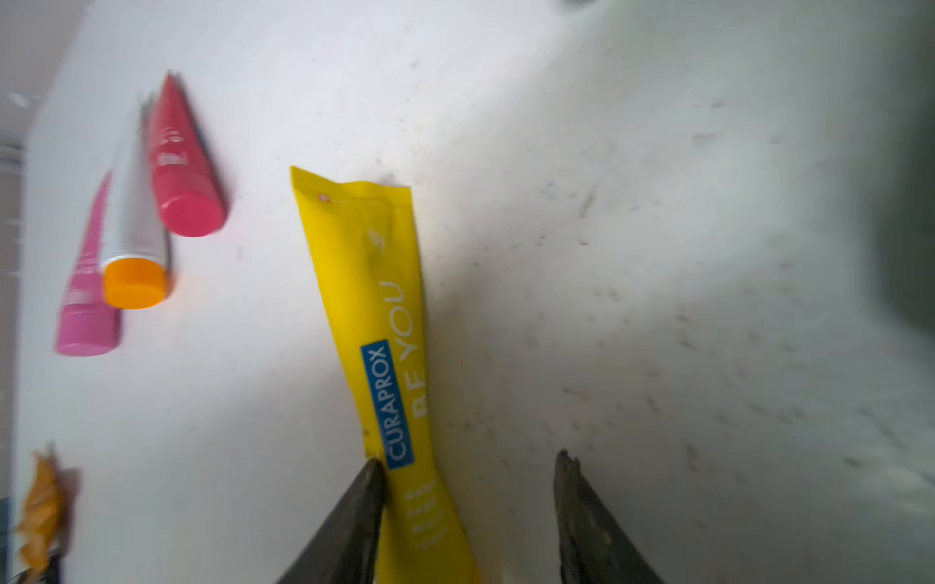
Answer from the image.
Query: Suppose a radar at the camera lens pinged once. Would the echo off the yellow plastic toothpaste tube near <358, 222> arrive before the echo off the red tube near <186, 191>?
Result: yes
Query: If this photo were flipped left to right, which half would the red tube near <186, 191> appear in, right or left?
Result: right
Query: To reach the red tube near <186, 191> from the image centre, should the gripper move towards or away from the image's right edge?
Result: away from
